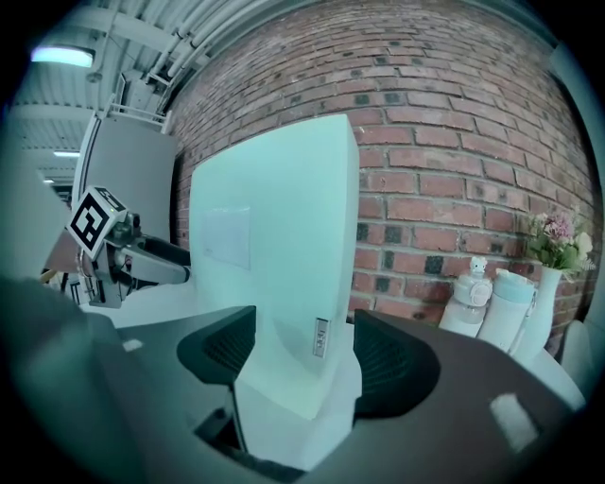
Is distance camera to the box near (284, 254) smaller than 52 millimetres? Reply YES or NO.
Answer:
NO.
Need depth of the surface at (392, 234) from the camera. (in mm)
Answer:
About 280 millimetres.
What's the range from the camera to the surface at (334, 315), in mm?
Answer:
About 81 millimetres.
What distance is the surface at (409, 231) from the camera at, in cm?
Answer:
About 26 centimetres.
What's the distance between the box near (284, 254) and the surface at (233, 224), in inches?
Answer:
About 2 inches.
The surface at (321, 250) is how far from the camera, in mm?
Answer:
About 83 millimetres.
